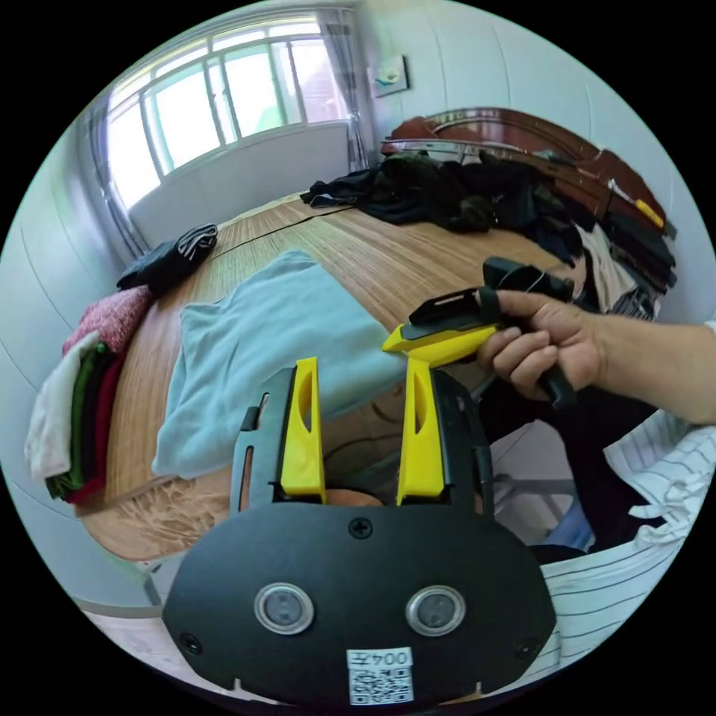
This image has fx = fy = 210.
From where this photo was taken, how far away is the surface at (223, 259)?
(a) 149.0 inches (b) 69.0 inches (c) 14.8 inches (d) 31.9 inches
d
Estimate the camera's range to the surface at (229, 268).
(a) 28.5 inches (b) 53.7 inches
a
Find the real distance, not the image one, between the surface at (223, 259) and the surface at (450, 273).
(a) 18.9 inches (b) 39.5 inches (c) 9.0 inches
b
